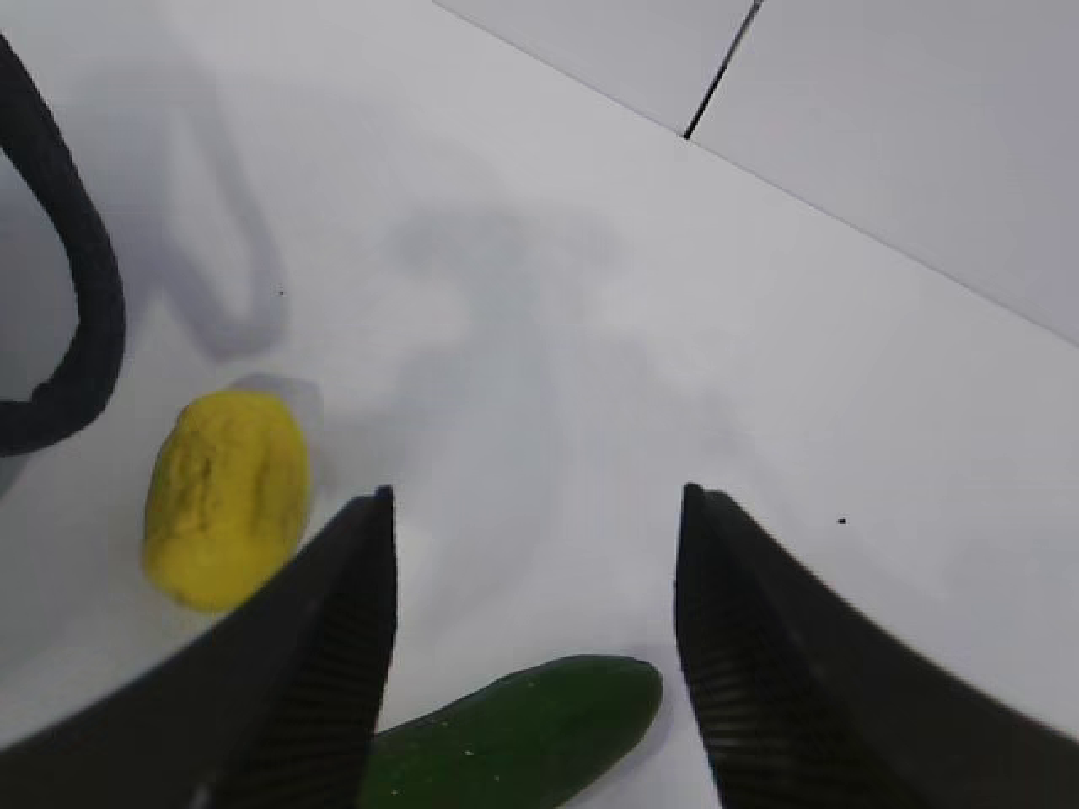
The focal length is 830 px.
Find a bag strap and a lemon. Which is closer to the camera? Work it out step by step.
Bag strap: pixel (100, 290), depth ≈ 19.1 cm
Lemon: pixel (228, 492), depth ≈ 24.0 cm
Comparison: 19.1 < 24.0
Closer to the camera: bag strap
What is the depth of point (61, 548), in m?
0.261
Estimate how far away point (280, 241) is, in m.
0.349
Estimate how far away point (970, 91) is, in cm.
37.2
